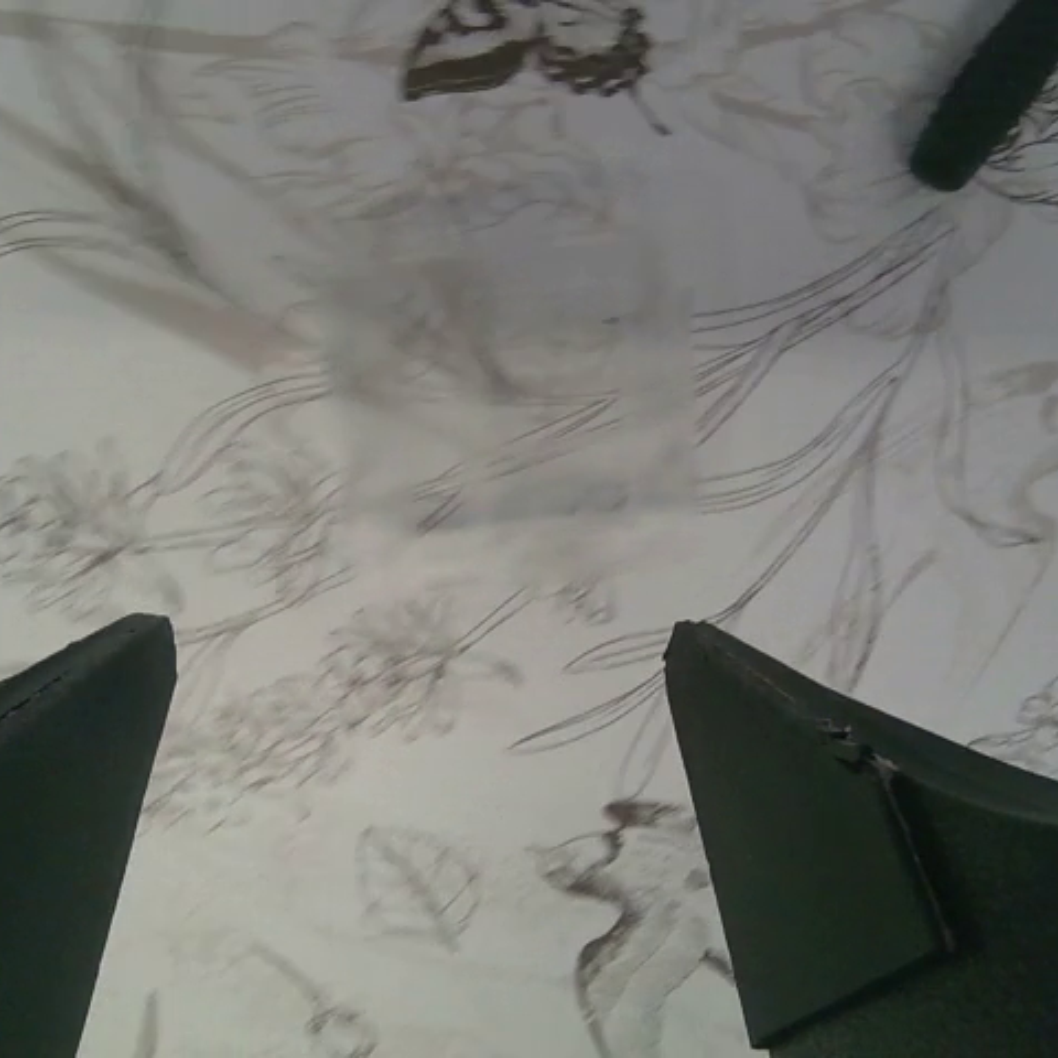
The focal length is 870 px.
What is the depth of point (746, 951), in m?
0.115
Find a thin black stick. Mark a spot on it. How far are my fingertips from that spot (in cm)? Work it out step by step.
Where the fingertips would meet: pixel (399, 639), depth: about 14.9 cm
Thin black stick: pixel (997, 67), depth: about 20.1 cm
Ahead = object depth - fingertip depth = 20.1 - 14.9 = 5.2 cm
Right of the fingertips: about 13.8 cm
Down from the fingertips: about -12.7 cm
Distance = sqrt(ahead^2 + right^2 + down^2) = sqrt(5.2^2 + 13.8^2 + (-12.7)^2) = 19.5 cm
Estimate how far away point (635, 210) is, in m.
0.218
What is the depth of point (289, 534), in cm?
23.4
